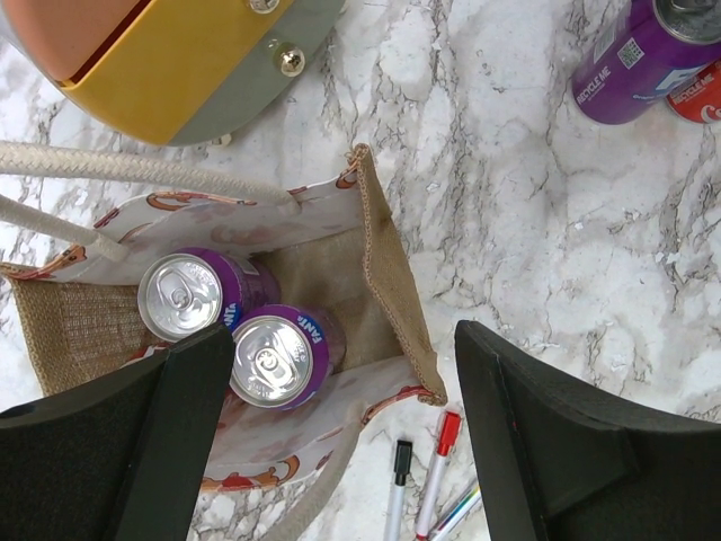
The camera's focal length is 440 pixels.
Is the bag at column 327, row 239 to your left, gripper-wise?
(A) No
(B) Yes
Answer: (B)
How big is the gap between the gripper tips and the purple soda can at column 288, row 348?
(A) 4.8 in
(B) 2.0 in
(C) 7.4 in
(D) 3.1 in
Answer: (A)
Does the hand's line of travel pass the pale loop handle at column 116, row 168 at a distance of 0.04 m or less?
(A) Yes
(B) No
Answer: (B)
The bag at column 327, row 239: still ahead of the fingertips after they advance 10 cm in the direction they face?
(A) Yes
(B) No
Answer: (A)
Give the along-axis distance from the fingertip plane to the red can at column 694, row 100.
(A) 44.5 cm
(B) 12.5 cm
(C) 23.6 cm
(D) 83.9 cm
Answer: (C)
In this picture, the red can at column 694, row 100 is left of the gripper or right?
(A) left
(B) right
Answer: (B)
